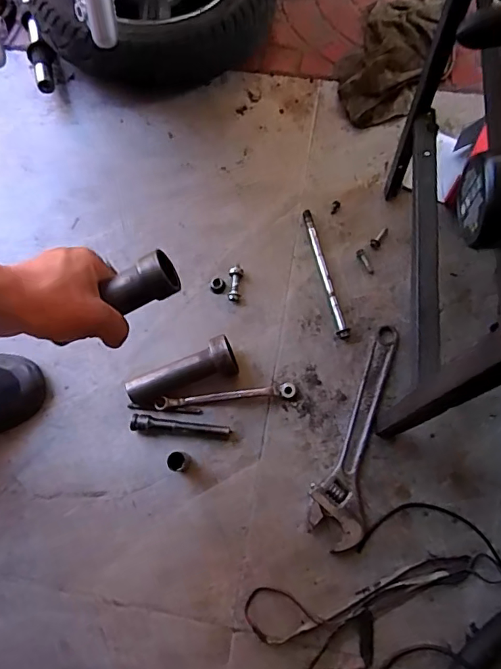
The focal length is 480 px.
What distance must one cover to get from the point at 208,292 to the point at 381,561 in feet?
1.353

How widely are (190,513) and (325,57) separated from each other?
753 millimetres

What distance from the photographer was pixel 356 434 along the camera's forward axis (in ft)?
1.992

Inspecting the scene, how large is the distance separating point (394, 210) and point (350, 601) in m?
0.524

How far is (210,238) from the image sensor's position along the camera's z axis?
0.701m

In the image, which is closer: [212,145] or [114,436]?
[114,436]

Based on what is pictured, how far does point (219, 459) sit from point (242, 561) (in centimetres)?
12.5

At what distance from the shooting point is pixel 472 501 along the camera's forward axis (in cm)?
58.9

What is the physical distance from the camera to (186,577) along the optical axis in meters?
0.589

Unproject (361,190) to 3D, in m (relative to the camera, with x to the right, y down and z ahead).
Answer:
(0.166, -0.214, 0.710)

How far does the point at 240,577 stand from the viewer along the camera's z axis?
58.0 cm

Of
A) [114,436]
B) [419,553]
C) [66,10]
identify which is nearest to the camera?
[419,553]

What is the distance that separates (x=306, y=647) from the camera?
555 mm

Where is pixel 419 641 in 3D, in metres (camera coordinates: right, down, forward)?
(0.192, 0.347, 0.542)

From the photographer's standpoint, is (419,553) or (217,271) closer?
(419,553)

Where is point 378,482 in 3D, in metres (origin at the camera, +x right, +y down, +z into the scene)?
(0.161, 0.186, 0.601)

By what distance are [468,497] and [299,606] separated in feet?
0.802

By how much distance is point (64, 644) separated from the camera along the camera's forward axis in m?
0.572

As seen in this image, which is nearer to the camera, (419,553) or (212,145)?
(419,553)

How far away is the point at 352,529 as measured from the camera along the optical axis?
22.46 inches

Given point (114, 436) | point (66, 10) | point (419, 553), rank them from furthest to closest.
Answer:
1. point (66, 10)
2. point (114, 436)
3. point (419, 553)

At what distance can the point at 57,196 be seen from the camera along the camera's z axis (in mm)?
730

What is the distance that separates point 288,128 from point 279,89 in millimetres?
74
